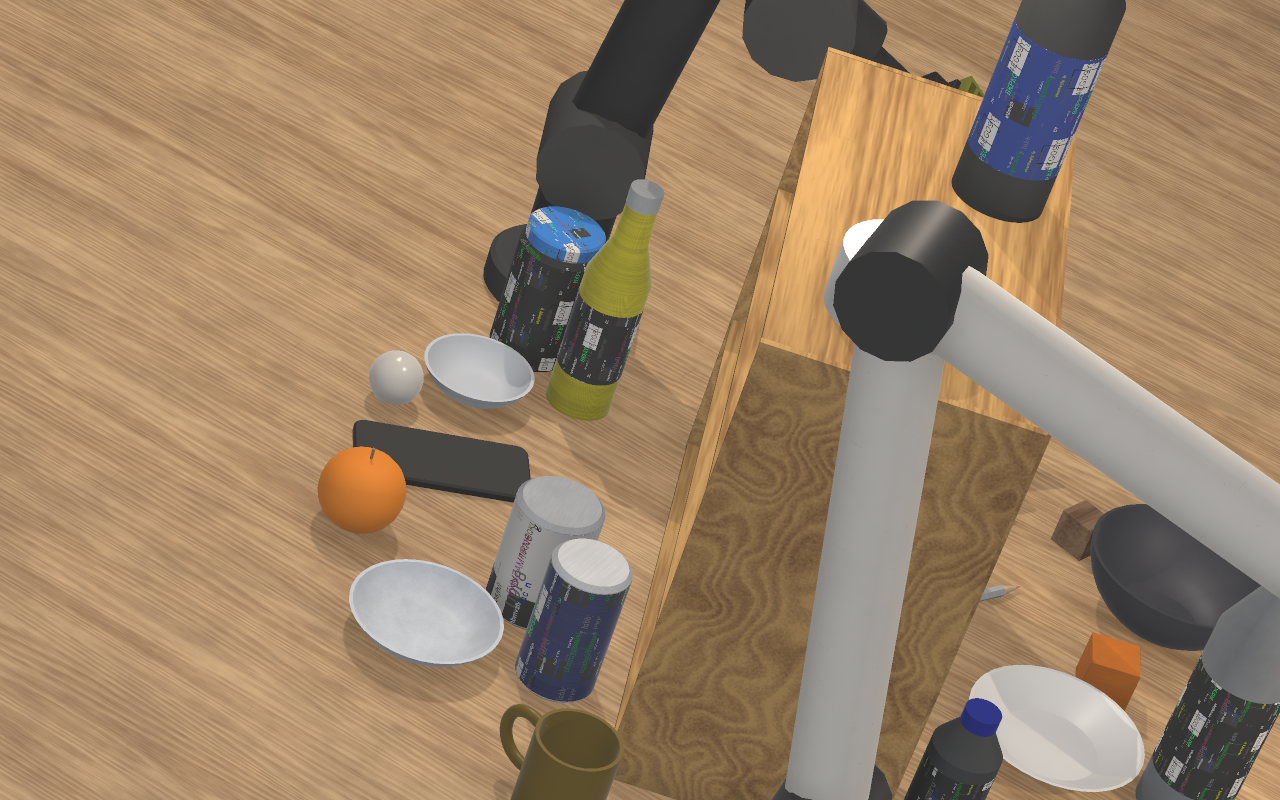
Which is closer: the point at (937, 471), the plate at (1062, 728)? The point at (937, 471).
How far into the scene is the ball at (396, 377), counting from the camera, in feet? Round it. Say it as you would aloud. Nine feet.
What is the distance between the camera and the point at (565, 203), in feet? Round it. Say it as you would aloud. Ten feet.
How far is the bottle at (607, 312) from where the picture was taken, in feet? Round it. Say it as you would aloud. Nine feet.
